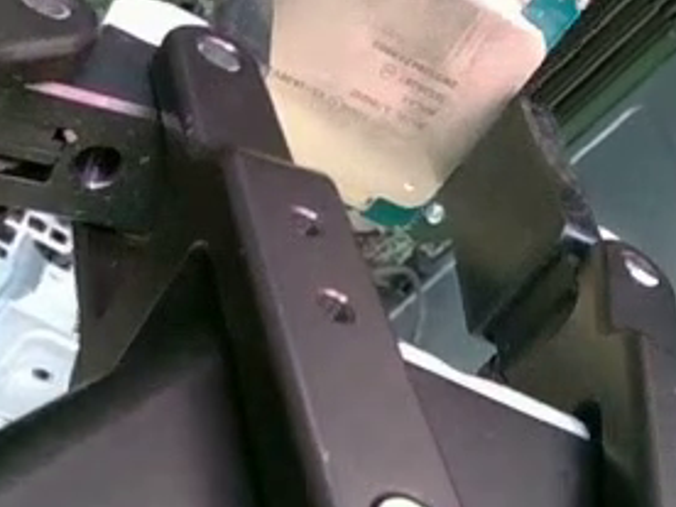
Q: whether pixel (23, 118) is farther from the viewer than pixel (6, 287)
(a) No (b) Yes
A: a
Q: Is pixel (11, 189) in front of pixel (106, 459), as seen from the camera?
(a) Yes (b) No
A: b
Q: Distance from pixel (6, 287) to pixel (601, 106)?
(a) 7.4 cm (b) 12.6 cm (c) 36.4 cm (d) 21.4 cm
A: d
